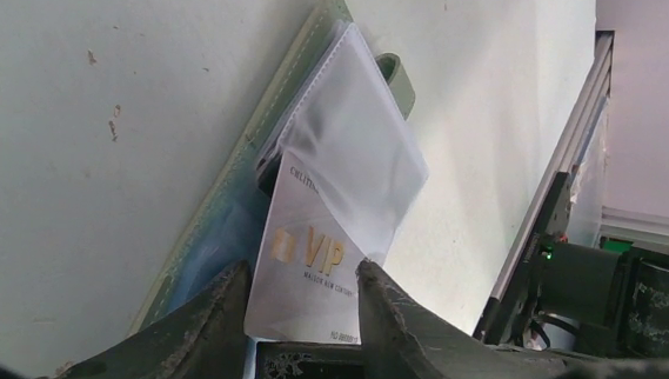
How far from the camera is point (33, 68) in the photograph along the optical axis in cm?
9.6

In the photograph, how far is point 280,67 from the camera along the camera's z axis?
155 mm

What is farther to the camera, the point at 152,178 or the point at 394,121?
the point at 394,121

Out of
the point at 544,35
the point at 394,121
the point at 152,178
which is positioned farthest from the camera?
the point at 544,35

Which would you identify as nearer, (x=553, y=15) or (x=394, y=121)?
(x=394, y=121)

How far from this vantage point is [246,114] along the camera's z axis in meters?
0.146

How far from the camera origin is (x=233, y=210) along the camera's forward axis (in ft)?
0.478

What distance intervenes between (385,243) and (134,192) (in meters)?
0.118

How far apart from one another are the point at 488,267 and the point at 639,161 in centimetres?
44.6

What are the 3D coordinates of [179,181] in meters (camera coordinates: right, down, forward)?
(-0.041, -0.002, 0.130)

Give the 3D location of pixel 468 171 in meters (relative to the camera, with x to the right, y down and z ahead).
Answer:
(0.078, -0.010, 0.301)

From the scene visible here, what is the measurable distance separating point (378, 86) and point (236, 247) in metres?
0.081

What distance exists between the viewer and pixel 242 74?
142mm

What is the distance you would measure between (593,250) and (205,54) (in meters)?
0.390

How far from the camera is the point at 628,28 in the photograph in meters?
0.585

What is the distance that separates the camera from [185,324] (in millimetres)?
92

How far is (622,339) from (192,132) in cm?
38.3

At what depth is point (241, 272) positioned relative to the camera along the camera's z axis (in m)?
0.132

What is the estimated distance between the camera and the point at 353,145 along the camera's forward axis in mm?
180

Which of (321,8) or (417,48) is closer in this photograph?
(321,8)

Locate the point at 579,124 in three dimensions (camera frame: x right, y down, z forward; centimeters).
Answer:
(24.4, -6.5, 52.2)

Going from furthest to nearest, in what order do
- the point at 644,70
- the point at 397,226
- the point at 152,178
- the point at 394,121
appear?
the point at 644,70 > the point at 397,226 > the point at 394,121 > the point at 152,178

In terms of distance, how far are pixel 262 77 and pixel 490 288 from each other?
0.289 metres
